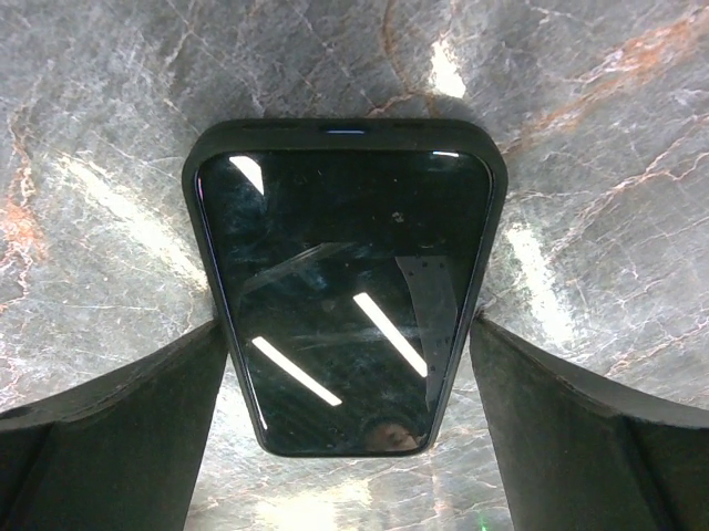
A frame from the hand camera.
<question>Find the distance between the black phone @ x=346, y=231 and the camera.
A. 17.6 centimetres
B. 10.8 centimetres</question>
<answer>B</answer>
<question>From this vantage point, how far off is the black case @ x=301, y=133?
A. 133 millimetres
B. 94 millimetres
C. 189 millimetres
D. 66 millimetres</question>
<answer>B</answer>
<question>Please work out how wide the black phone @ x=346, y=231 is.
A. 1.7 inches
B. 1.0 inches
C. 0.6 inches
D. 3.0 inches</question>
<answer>D</answer>
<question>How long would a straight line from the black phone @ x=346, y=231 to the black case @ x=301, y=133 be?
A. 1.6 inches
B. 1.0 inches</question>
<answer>B</answer>
